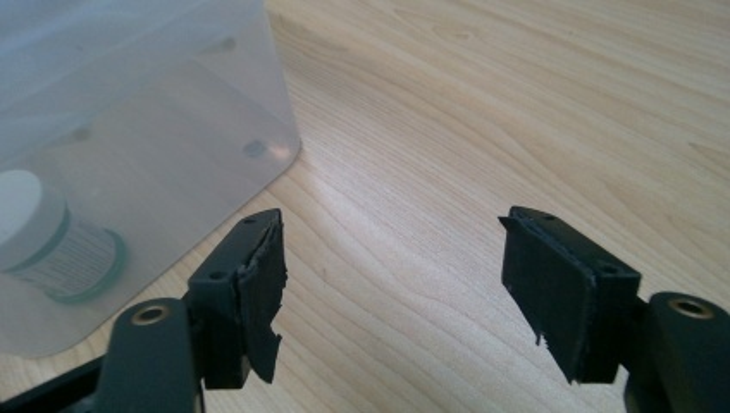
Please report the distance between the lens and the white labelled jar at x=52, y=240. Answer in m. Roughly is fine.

Approx. 0.13 metres

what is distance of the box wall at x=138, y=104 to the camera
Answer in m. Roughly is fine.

Approx. 0.13 metres

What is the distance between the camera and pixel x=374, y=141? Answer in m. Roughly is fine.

Approx. 0.22 metres

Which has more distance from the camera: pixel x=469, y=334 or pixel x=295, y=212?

Pixel x=295, y=212

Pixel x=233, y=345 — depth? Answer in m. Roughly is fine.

Approx. 0.07 metres

